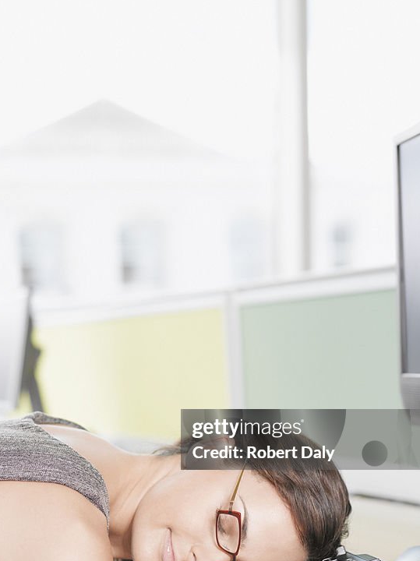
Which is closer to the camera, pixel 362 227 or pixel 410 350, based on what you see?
pixel 410 350

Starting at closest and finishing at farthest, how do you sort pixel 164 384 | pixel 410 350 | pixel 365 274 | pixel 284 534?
pixel 284 534, pixel 410 350, pixel 365 274, pixel 164 384

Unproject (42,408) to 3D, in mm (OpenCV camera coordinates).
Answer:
(-510, 391, 2310)

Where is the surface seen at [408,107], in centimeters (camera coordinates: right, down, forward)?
(59, -51, 230)

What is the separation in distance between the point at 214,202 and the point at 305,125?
10656 mm

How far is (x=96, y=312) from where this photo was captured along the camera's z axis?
2522 mm

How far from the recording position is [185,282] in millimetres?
13120

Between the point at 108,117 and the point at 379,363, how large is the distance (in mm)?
10372

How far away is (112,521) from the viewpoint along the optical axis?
1048mm

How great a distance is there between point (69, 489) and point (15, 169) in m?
11.5

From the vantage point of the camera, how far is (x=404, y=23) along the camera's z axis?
2350 mm

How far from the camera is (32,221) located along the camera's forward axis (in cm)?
1186

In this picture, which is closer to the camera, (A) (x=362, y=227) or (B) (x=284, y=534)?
(B) (x=284, y=534)

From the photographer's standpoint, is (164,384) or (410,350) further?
(164,384)

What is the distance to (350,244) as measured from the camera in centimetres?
1332

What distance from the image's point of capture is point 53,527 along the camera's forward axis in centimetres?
77

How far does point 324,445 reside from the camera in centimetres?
119

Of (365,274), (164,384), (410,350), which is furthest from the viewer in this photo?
(164,384)

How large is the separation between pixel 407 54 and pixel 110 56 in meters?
1.00

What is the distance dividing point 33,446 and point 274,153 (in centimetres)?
202

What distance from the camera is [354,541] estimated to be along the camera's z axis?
3.87 feet

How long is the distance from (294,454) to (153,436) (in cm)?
133

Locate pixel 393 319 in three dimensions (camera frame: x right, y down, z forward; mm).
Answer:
(364, 78, 1518)
